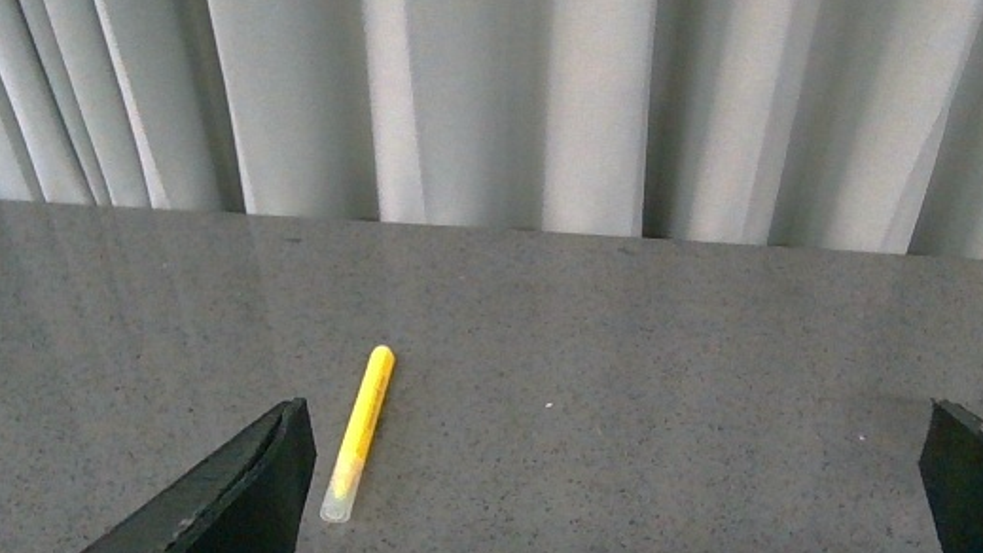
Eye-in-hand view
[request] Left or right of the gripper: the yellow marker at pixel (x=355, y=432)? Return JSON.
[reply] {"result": "left"}
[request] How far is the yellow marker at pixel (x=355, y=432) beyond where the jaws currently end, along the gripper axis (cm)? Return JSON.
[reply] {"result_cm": 25.0}
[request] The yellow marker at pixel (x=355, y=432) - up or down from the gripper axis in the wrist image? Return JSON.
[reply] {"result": "down"}
